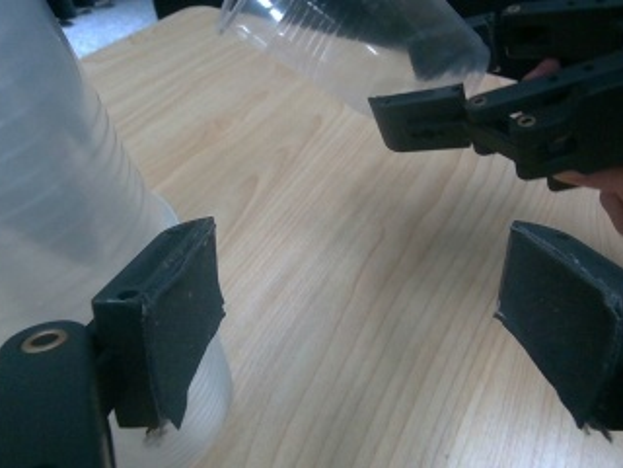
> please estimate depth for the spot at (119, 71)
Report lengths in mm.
Maybe 387 millimetres.
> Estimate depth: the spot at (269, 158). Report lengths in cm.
Around 29.5 centimetres.
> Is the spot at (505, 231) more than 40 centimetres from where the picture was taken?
no
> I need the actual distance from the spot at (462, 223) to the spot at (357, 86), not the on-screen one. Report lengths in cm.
That's roughly 12.1 centimetres.
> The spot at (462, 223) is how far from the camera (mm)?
Maybe 250 millimetres.
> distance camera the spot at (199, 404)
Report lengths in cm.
Its depth is about 15.4 centimetres.
